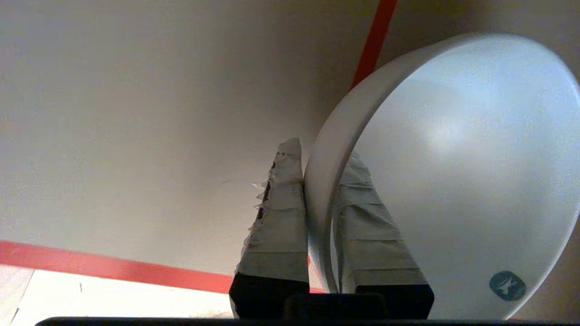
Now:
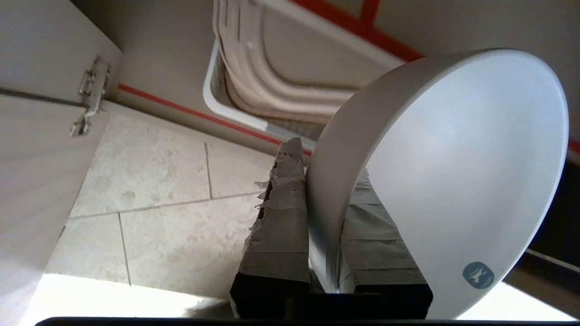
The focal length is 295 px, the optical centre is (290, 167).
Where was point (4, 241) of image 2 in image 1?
out of view
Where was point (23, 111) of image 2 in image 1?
out of view
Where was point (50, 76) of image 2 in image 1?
out of view
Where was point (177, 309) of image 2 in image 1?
out of view
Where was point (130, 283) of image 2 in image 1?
out of view
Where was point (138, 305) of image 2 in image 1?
out of view
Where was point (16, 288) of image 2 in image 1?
out of view
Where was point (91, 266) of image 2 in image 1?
out of view
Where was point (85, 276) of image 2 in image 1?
out of view
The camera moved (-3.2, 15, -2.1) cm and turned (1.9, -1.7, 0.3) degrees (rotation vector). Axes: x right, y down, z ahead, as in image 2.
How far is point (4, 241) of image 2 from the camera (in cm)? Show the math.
In image 1: out of view, so can't triangulate
Estimated depth ≈ 33.4 cm
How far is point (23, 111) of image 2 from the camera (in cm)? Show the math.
In image 1: out of view, so can't triangulate
Estimated depth ≈ 26.7 cm
